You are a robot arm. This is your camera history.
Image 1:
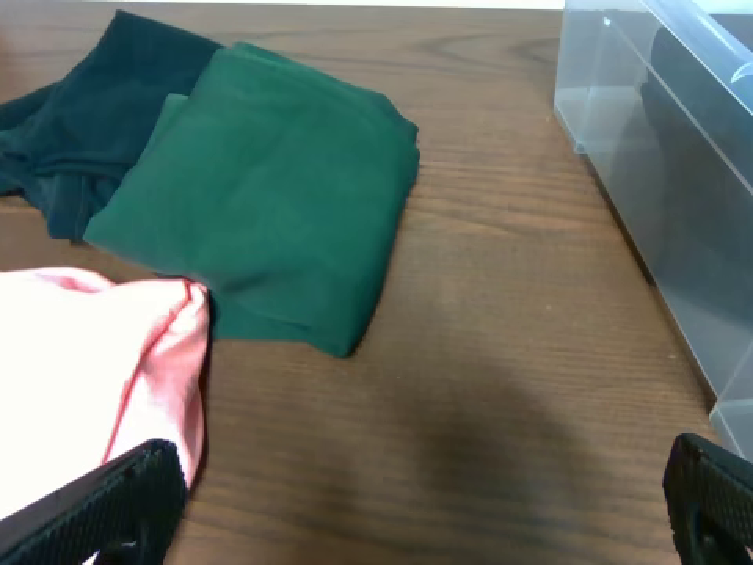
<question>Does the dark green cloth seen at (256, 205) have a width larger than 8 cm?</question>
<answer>yes</answer>
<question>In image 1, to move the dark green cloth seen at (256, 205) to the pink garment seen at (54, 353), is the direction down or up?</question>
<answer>down</answer>
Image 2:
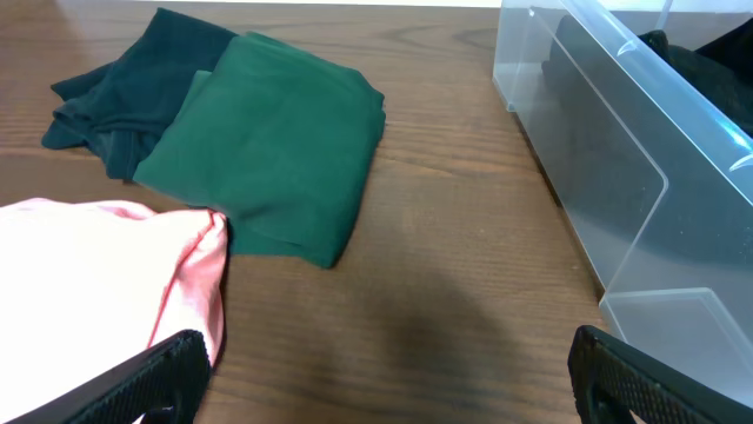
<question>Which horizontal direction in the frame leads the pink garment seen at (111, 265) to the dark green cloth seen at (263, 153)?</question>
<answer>right</answer>
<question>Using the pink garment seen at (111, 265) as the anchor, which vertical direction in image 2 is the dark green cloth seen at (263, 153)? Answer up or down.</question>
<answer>up</answer>
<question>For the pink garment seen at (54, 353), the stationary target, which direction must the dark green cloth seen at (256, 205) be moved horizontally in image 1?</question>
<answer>left</answer>
